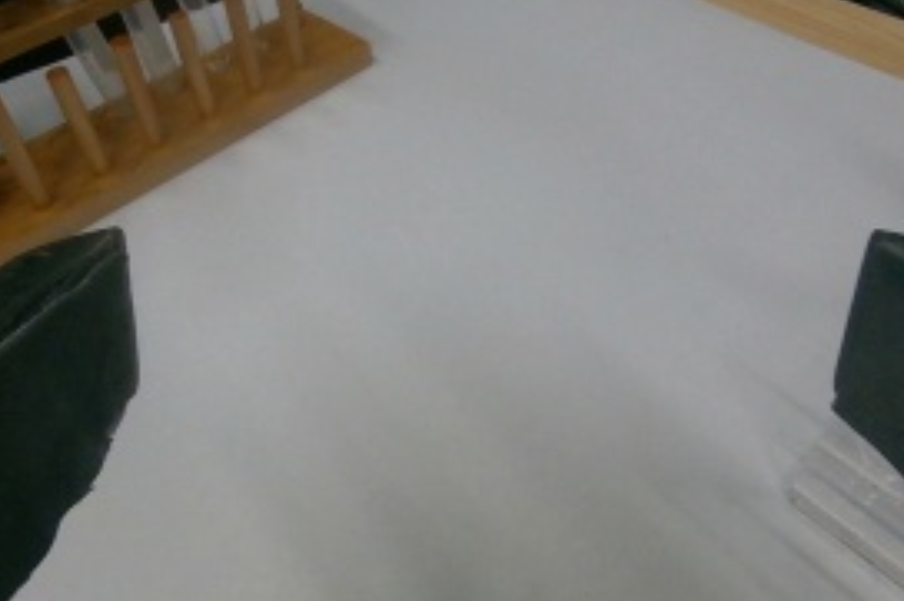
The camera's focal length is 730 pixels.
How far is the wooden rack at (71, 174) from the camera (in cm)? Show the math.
True size ~ 9.2 cm
Opposite edges: (68, 3), (144, 191)
Apparent size = sqrt((144 - 68)**2 + (191 - 3)**2) = 203 px
Distance = focal length * true size / apparent size = 730 * 9.2 / 203 = 33.1 cm
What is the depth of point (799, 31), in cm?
45.3
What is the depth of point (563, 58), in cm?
41.7
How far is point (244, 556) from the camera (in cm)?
22.6
